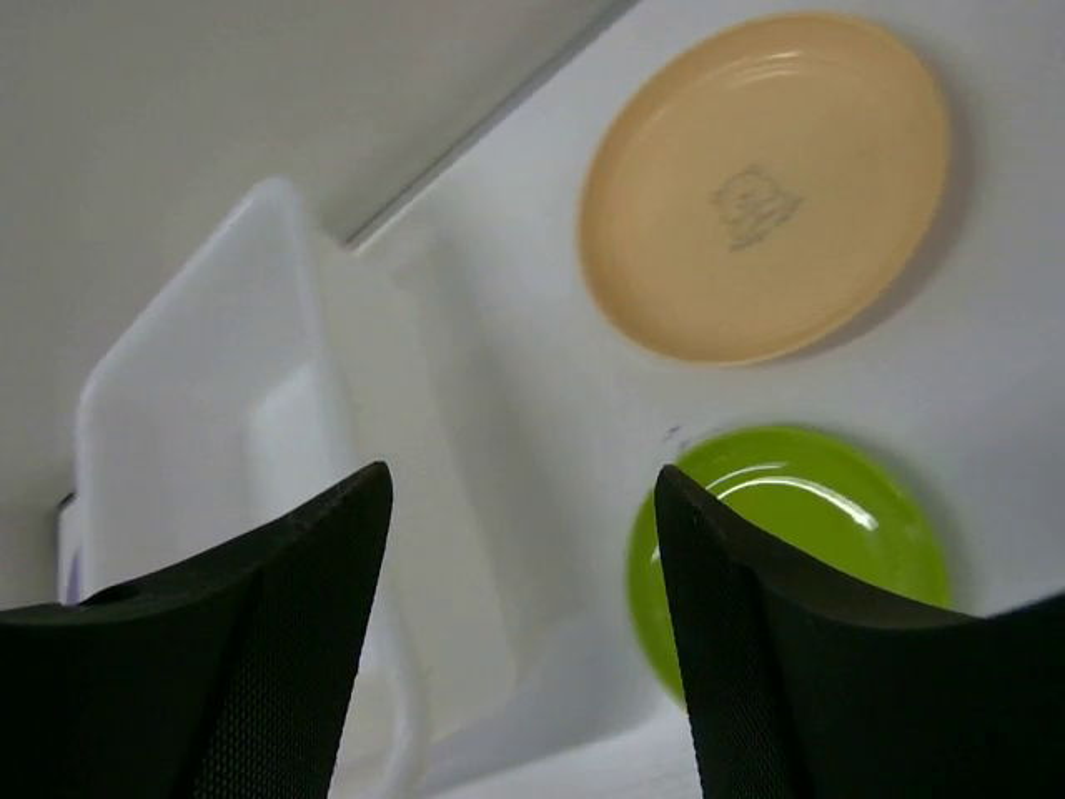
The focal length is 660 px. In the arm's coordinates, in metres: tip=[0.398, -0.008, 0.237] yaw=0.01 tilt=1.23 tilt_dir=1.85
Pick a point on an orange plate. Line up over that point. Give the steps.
Orange plate: at (762, 187)
Spot straight below the gripper: (803, 529)
Offset right in the picture ~ -0.002 m
Offset up in the picture ~ 0.188 m
Picture right, in the arm's axes = (cos(yaw), sin(yaw)) = (cos(0.01), sin(0.01)) = (1.000, 0.010)
Picture up, in the arm's axes = (-sin(yaw), cos(yaw)) = (-0.010, 1.000)
Move = offset right * picture right + offset up * picture up = -0.002 * (1.000, 0.010) + 0.188 * (-0.010, 1.000) = (-0.004, 0.188) m
Goal = tip + move = (0.398, -0.008) + (-0.004, 0.188) = (0.394, 0.180) m
Length of the move = sqrt((-0.004)**2 + 0.188**2) = 0.188 m
Lined up before moving (within 0.02 m)? 0.188 >= 0.02, so no
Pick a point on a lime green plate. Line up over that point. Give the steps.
Lime green plate: at (792, 481)
Spot straight below the gripper: (803, 529)
Offset right in the picture ~ -0.002 m
Offset up in the picture ~ 0.023 m
Picture right, in the arm's axes = (cos(yaw), sin(yaw)) = (cos(0.01), sin(0.01)) = (1.000, 0.010)
Picture up, in the arm's axes = (-sin(yaw), cos(yaw)) = (-0.010, 1.000)
Move = offset right * picture right + offset up * picture up = -0.002 * (1.000, 0.010) + 0.023 * (-0.010, 1.000) = (-0.002, 0.023) m
Goal = tip + move = (0.398, -0.008) + (-0.002, 0.023) = (0.396, 0.015) m
Length of the move = sqrt((-0.002)**2 + 0.023**2) = 0.023 m
Lined up before moving (within 0.02 m)? 0.023 >= 0.02, so no
